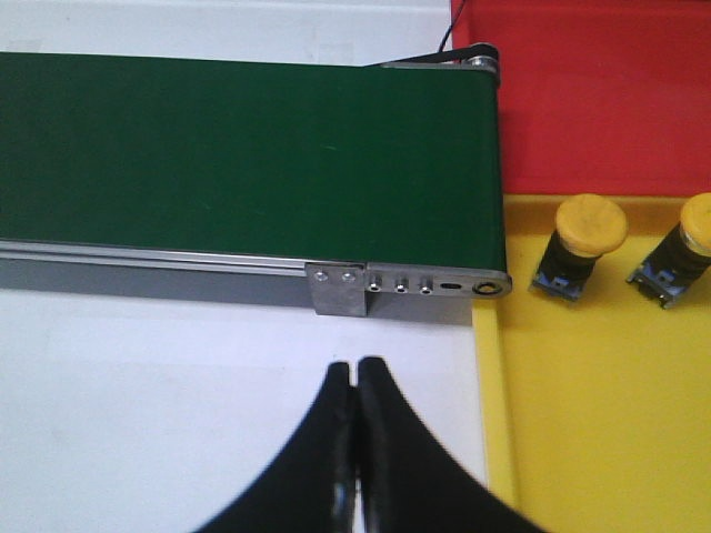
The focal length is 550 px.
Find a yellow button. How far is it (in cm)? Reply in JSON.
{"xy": [591, 222], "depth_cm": 30.0}
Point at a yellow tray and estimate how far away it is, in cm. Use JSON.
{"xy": [596, 385], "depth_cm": 33.2}
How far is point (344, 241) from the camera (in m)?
0.307
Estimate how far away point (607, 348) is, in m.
0.343
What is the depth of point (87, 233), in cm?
31.3
